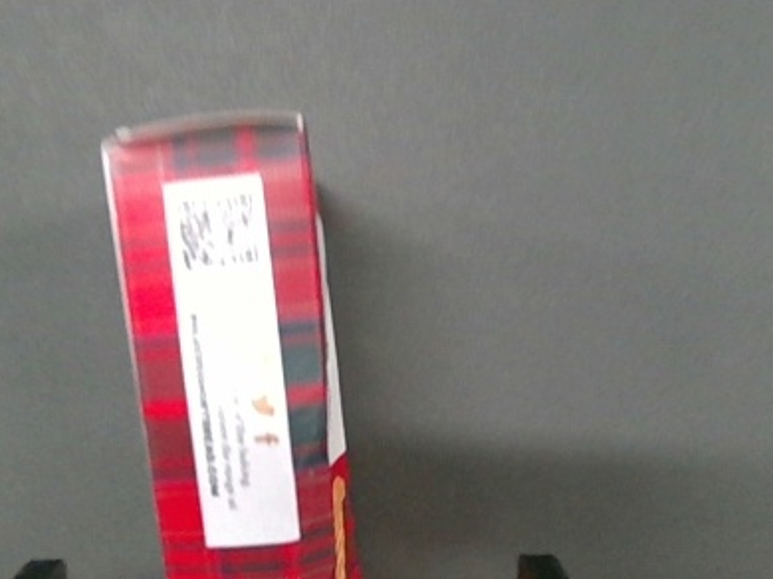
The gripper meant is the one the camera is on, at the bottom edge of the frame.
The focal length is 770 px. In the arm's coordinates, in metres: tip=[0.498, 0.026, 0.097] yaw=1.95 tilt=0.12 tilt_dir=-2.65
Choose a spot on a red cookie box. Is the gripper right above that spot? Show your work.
Red cookie box: pixel (234, 447)
Spot straight below the gripper: (287, 562)
Offset right in the picture ≈ -0.009 m
Offset up in the picture ≈ 0.026 m
Picture right, in the arm's axes = (cos(yaw), sin(yaw)) = (cos(1.95), sin(1.95)) = (-0.370, 0.929)
Picture up, in the arm's axes = (-sin(yaw), cos(yaw)) = (-0.929, -0.370)
Move = offset right * picture right + offset up * picture up = -0.009 * (-0.370, 0.929) + 0.026 * (-0.929, -0.370) = (-0.021, -0.018) m
New position = tip + move = (0.498, 0.026) + (-0.021, -0.018) = (0.477, 0.008) m
Distance to move = sqrt((-0.021)^2 + (-0.018)^2) = 0.028 m
Lined up (within 0.02 m)? 0.028 >= 0.02, so no
